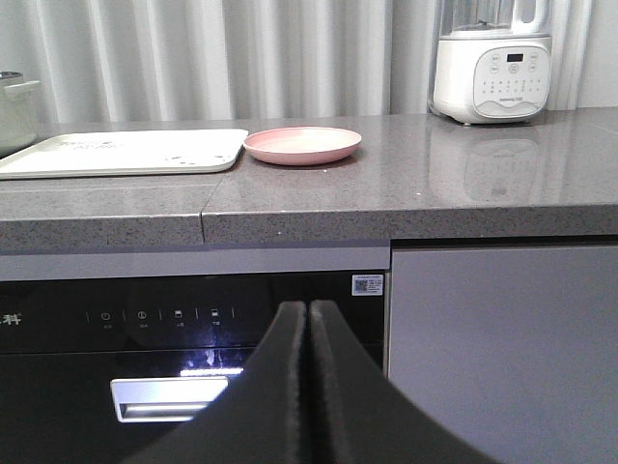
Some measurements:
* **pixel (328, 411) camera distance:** 7.5 centimetres.
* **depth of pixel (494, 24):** 98.1 centimetres.
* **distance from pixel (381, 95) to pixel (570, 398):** 74.3 centimetres.
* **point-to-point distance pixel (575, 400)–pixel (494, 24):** 71.5 centimetres.
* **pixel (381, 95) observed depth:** 114.3 centimetres.
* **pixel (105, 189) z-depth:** 65.5 centimetres.
